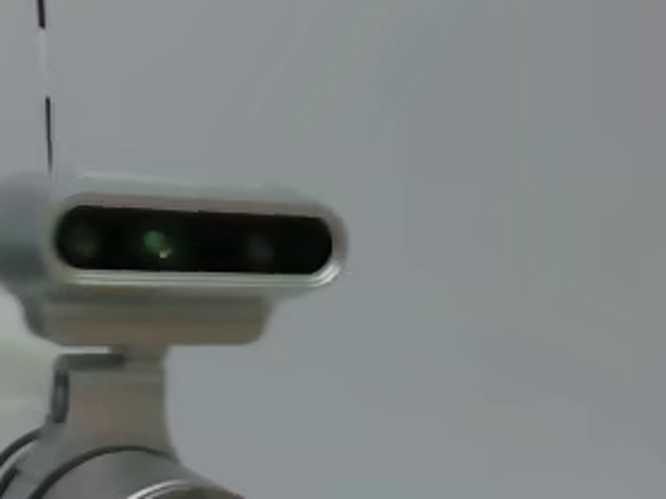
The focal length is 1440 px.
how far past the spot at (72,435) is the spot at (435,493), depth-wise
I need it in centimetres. 48.7 centimeters
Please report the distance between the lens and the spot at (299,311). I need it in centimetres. 87.4 centimeters
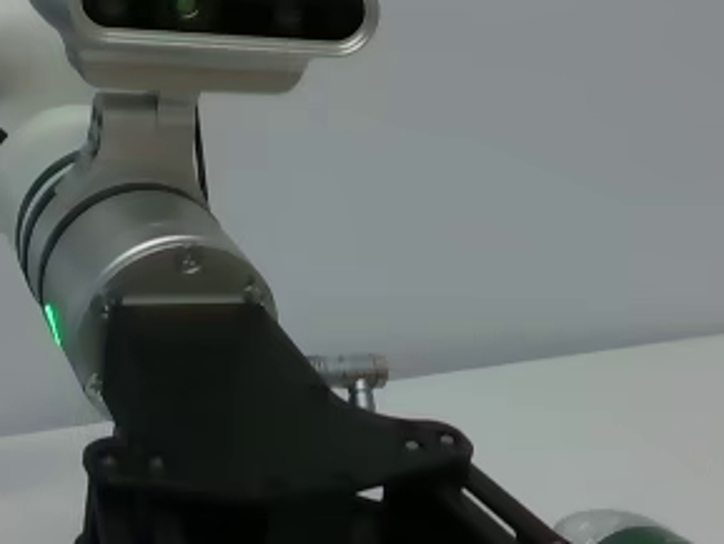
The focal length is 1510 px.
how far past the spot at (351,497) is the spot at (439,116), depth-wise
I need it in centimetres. 53.1 centimeters
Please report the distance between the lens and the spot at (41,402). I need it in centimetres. 85.0 centimeters
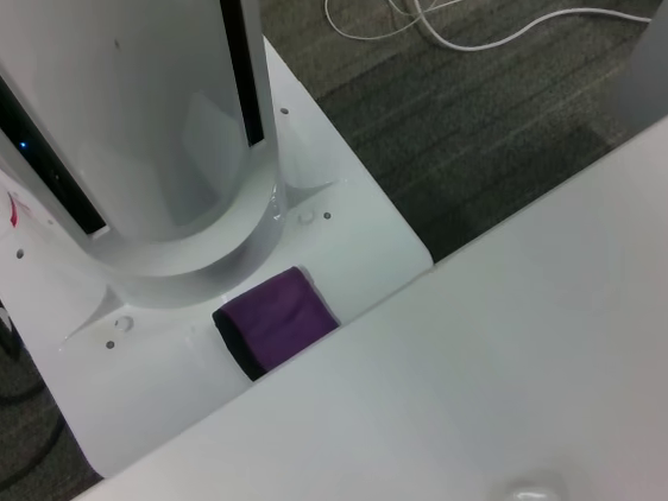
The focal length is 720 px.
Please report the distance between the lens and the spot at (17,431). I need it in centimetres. 97.6 centimeters
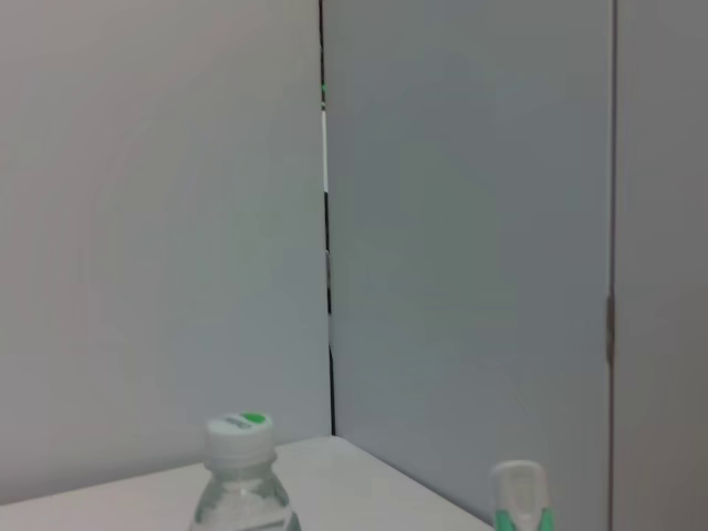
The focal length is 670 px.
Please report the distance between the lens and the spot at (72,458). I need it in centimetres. 69.7 centimeters
